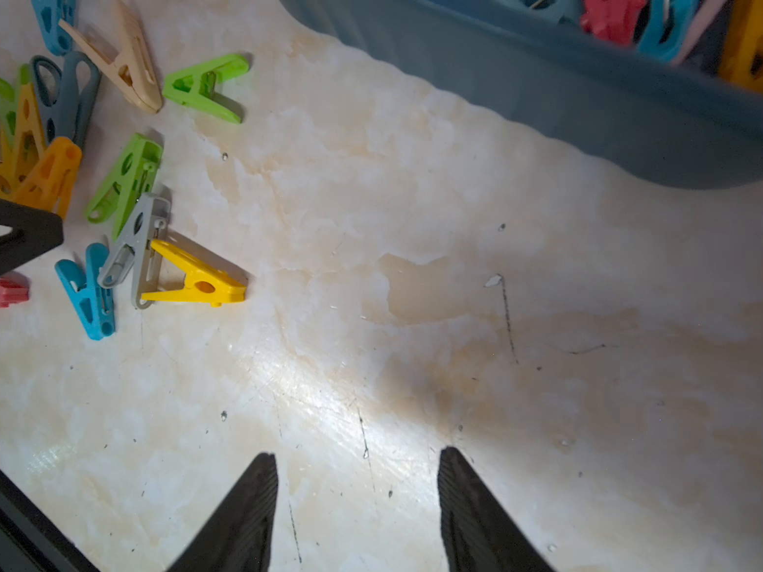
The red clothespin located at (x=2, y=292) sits 244 mm from the gripper's fingertips.
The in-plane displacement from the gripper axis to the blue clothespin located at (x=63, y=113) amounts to 168 mm to the left and 86 mm up.
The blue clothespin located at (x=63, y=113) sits 236 mm from the gripper's fingertips.
